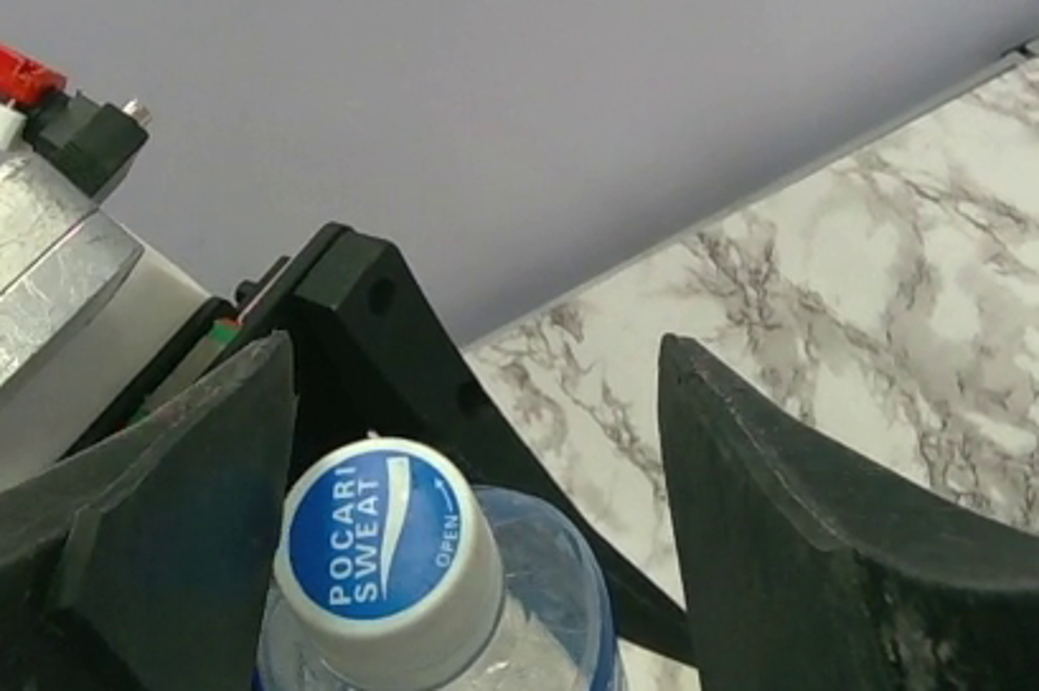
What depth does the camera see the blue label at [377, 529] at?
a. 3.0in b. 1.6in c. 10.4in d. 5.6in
d
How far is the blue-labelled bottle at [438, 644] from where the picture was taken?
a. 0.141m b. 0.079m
a
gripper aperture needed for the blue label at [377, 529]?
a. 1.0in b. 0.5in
a
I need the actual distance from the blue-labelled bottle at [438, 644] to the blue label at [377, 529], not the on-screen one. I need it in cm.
1.8cm
